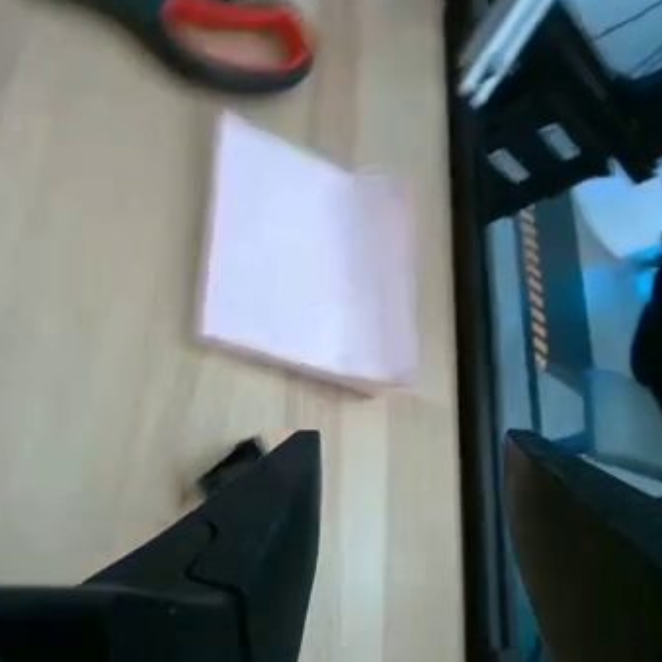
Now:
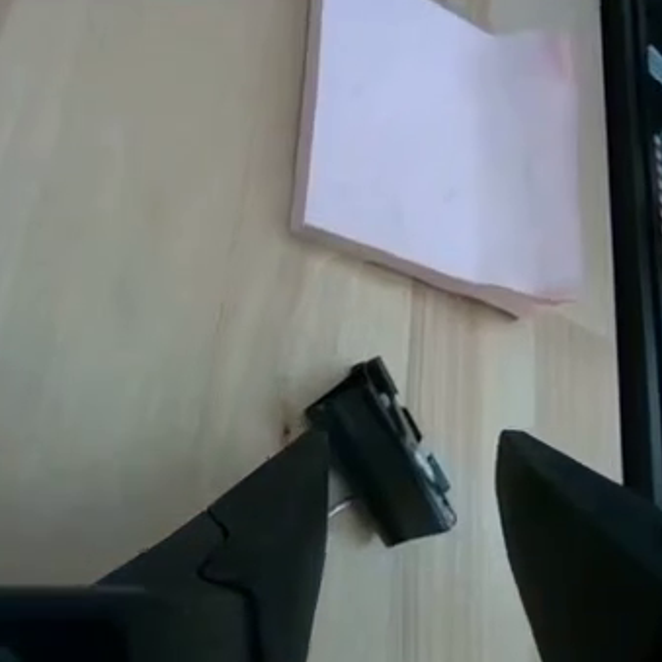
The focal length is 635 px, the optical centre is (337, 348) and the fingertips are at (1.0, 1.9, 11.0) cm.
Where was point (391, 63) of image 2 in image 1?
[271, 203]
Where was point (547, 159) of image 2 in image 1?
[393, 272]
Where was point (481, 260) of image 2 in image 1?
[340, 353]
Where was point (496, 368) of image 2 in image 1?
[355, 439]
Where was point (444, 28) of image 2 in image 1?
[313, 173]
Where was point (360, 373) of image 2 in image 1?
[241, 451]
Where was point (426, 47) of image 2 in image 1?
[299, 189]
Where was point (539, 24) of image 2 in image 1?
[390, 162]
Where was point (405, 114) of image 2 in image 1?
[281, 242]
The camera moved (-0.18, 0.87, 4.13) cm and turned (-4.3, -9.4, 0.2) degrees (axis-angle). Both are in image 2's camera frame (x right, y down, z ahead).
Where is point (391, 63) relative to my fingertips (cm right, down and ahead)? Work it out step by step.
Match in image 1: (271, 203)
Lens distortion: small
Without the rotation = (271, 203) rotated by (4.3, 9.4, -0.2) degrees = (375, 152)
Shift in y = 152 − 63 = 89 px
Pixels from centre = 152 − 348 = -196 px
Depth = (focal length × move down − pixels from centre × move ahead) ÷ shift = (635 × 0.87 − (-196) × 4.13) ÷ 89 = (552.45 − (-809.48)) ÷ 89 = 1361.93 ÷ 89 = 15.3 cm
Right of the camera = (x − centre x) × depth ÷ focal length = (391 − 337) × 15.3 ÷ 635 = 1.3 cm
Down from the camera = (y − centre y) × depth ÷ focal length = (63 − 348) × 15.3 ÷ 635 = -6.9 cm
From the fingertips = (right, down, depth) − fingertips = (1.3, -6.9, 15.3) − (1.0, 1.9, 11.0) = (0.3, -8.8, 4.3) cm
Between the fingers? no
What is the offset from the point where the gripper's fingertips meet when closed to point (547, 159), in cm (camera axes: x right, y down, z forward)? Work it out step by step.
Match in image 1: (393, 272)
Lens distortion: small
Without the rotation = (393, 272) rotated by (4.3, 9.4, -0.2) degrees = (502, 220)
Shift in y = 220 − 159 = 61 px
Pixels from centre = 220 − 348 = -128 px
Depth = (focal length × move down − pixels from centre × move ahead) ÷ shift = (635 × 0.87 − (-128) × 4.13) ÷ 61 = (552.45 − (-528.64)) ÷ 61 = 1081.09 ÷ 61 = 17.7 cm
Right of the camera = (x − centre x) × depth ÷ focal length = (547 − 337) × 17.7 ÷ 635 = 5.9 cm
Down from the camera = (y − centre y) × depth ÷ focal length = (159 − 348) × 17.7 ÷ 635 = -5.3 cm
From the fingertips = (right, down, depth) − fingertips = (5.9, -5.3, 17.7) − (1.0, 1.9, 11.0) = (4.9, -7.2, 6.7) cm
Between the fingers? no
